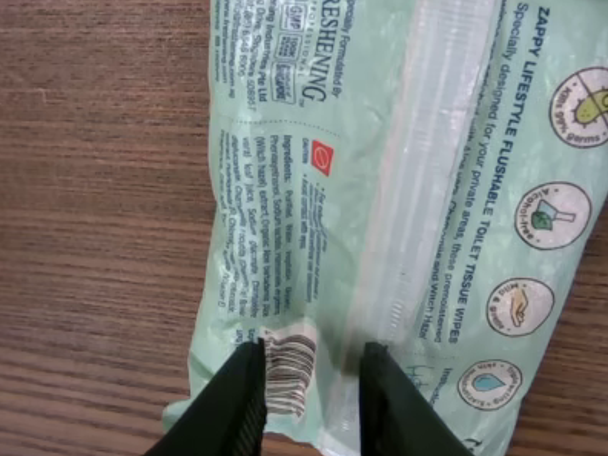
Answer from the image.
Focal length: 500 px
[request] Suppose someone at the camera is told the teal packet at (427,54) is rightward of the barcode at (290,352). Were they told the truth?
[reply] Yes
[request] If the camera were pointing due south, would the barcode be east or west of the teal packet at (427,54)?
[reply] East
